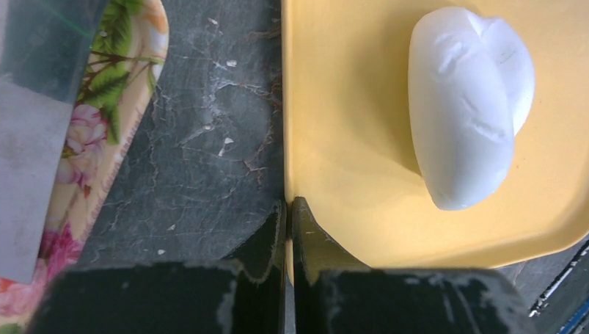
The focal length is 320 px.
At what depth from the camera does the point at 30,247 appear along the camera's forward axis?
0.119 metres

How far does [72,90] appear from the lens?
98 millimetres

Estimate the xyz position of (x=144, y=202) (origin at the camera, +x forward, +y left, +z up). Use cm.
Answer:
(13.3, 6.4, -1.5)

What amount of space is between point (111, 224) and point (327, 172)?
3.85 inches

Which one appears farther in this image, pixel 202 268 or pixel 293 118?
pixel 293 118

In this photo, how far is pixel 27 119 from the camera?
99 millimetres

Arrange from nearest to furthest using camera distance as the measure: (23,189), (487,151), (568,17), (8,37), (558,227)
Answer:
(8,37), (23,189), (487,151), (568,17), (558,227)

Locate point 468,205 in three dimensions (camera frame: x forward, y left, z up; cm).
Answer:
(14.4, -7.9, -1.8)

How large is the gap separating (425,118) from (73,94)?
131 millimetres

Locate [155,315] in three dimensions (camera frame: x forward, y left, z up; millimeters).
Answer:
(31, 14, -14)

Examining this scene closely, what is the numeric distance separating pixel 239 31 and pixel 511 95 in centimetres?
11.6

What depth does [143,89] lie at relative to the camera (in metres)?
0.101

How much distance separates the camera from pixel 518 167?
188mm

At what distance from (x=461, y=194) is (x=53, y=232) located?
17.1cm

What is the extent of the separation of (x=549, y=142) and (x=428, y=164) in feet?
0.337

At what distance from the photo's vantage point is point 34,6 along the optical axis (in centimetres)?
8.6

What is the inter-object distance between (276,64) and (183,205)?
0.072 meters

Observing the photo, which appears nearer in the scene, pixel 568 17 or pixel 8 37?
pixel 8 37

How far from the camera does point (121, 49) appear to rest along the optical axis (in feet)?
0.353

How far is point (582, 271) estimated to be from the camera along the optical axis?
0.262 meters

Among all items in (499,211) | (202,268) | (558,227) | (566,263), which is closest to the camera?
(202,268)

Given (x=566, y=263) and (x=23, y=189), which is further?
(x=566, y=263)

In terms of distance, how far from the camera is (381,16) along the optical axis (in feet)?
0.436
